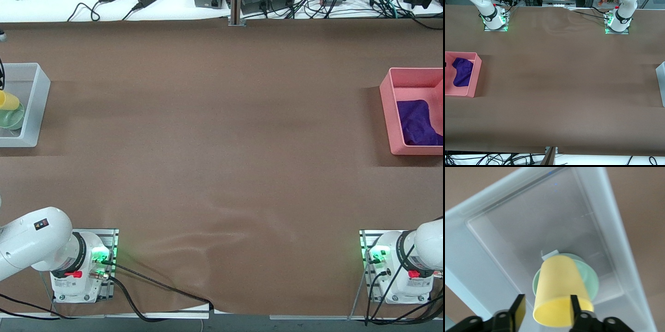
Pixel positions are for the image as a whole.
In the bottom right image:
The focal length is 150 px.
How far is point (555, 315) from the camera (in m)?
0.213
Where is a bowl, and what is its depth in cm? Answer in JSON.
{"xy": [591, 276], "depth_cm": 29.2}
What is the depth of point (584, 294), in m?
0.198
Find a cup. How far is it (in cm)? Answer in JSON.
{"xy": [557, 278], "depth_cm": 21.6}
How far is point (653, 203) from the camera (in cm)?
26.0
